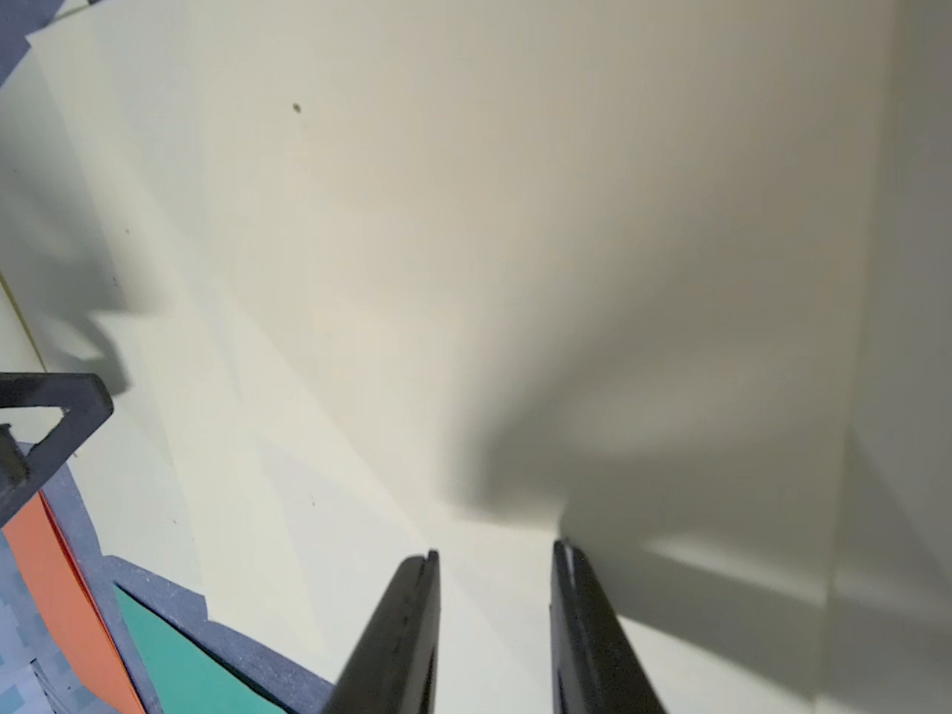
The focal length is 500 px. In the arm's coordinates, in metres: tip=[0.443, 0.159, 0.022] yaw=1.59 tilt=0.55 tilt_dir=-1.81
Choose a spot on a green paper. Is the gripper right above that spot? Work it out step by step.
Green paper: pixel (201, 686)
Where the gripper would land: (519, 556)
Gap right in the picture ≈ -0.179 m
Gap up in the picture ≈ -0.170 m
Picture right, in the arm's axes = (cos(yaw), sin(yaw)) = (cos(1.59), sin(1.59)) = (-0.019, 1.000)
Picture up, in the arm's axes = (-sin(yaw), cos(yaw)) = (-1.000, -0.019)
Move = gap right × picture right + gap up × picture up = -0.179 × (-0.019, 1.000) + (-0.170) × (-1.000, -0.019) = (0.173, -0.176) m
New position = tip + move = (0.443, 0.159) + (0.173, -0.176) = (0.616, -0.017) m
Distance to move = √(0.173² + (-0.176)²) = 0.247 m
Lined up (within 0.02 m)? 0.247 ≥ 0.02, so no
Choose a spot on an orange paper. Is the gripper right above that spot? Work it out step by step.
Orange paper: pixel (71, 599)
Where the gripper would land: (519, 556)
Gap right in the picture ≈ -0.357 m
Gap up in the picture ≈ -0.218 m
Picture right, in the arm's axes = (cos(yaw), sin(yaw)) = (cos(1.59), sin(1.59)) = (-0.019, 1.000)
Picture up, in the arm's axes = (-sin(yaw), cos(yaw)) = (-1.000, -0.019)
Move = gap right × picture right + gap up × picture up = -0.357 × (-0.019, 1.000) + (-0.218) × (-1.000, -0.019) = (0.225, -0.353) m
New position = tip + move = (0.443, 0.159) + (0.225, -0.353) = (0.668, -0.194) m
Distance to move = √(0.225² + (-0.353)²) = 0.419 m
Lined up (within 0.02 m)? 0.419 ≥ 0.02, so no
